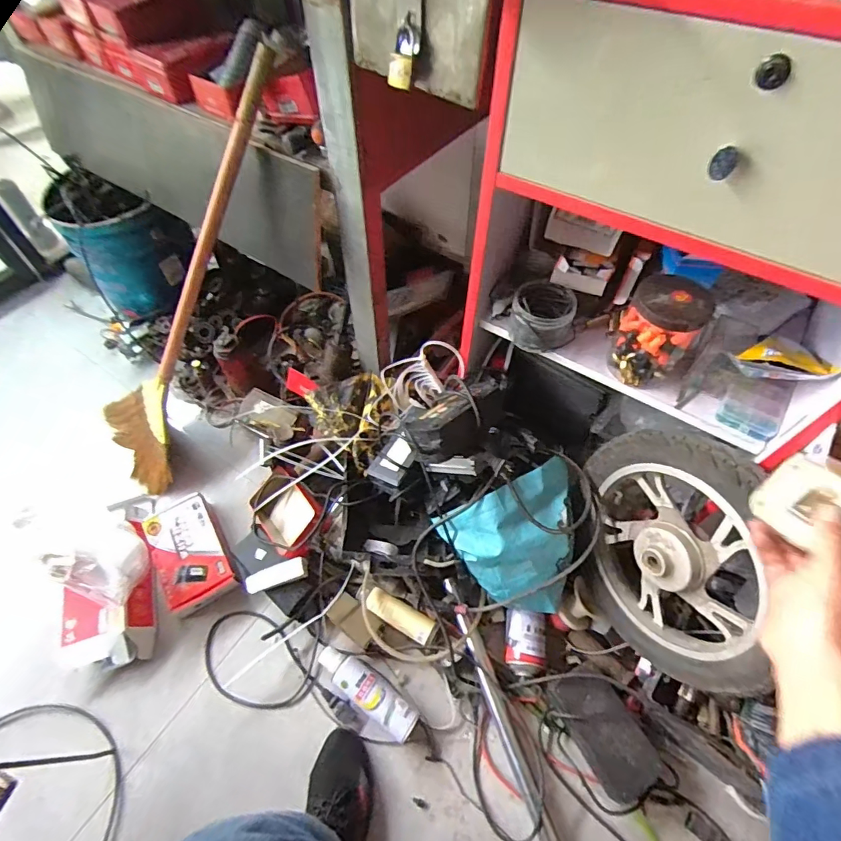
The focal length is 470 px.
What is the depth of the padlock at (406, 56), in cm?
46.8
